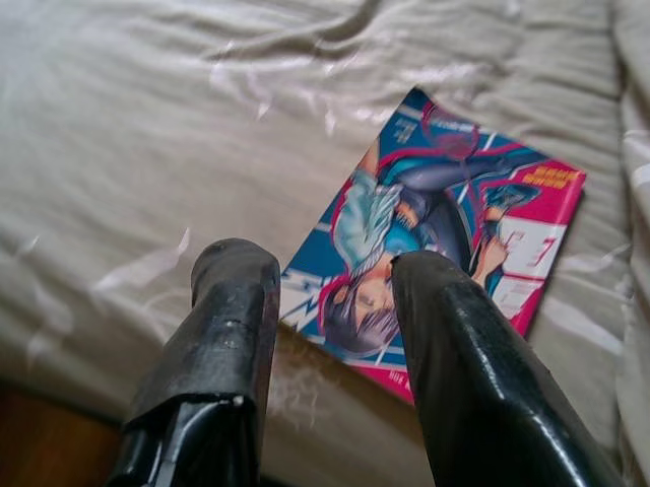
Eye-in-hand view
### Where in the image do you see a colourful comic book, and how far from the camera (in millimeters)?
(446,233), 278 mm

